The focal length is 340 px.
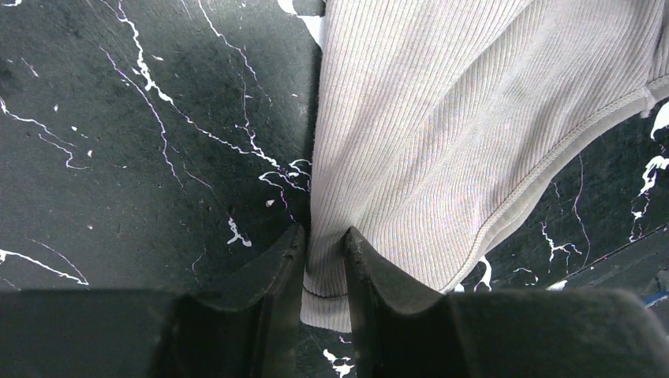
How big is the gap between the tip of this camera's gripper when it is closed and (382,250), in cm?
2.8

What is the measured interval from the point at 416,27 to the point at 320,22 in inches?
1.30

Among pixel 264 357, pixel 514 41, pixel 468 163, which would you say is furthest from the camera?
pixel 468 163

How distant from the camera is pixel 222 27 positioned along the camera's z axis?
112 millimetres

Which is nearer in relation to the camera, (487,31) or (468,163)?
(487,31)

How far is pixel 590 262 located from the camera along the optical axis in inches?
8.26

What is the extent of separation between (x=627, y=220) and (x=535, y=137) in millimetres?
106

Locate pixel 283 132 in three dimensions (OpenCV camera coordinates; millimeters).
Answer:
(-17, -23, 131)

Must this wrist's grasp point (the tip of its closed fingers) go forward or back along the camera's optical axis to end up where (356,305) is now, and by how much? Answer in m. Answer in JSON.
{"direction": "back", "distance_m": 0.042}

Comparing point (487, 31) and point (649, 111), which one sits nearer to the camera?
point (487, 31)

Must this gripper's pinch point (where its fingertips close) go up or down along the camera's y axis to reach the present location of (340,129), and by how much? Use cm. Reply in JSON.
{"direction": "up", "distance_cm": 4.1}

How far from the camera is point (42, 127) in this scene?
11.1 centimetres

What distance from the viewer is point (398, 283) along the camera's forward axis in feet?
0.28

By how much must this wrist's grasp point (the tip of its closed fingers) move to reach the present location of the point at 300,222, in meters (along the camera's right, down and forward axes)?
(-0.010, -0.004, 0.000)

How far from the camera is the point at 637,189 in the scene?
19.2cm

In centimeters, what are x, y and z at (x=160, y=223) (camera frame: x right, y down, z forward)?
(-6.6, 1.2, 13.4)

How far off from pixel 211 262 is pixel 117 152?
0.06 meters

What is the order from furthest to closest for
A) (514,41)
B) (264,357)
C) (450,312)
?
(514,41), (264,357), (450,312)

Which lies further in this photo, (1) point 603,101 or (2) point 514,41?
(1) point 603,101

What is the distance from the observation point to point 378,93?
0.12 metres

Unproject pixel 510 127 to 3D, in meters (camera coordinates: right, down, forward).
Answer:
(0.080, -0.028, 0.149)

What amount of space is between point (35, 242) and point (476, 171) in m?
0.18

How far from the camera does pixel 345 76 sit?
11.7 cm

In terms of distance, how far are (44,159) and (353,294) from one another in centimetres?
11.5

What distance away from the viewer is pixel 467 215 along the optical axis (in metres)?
0.16

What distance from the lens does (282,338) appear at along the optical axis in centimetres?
9.4

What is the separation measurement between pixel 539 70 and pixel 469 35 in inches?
1.76
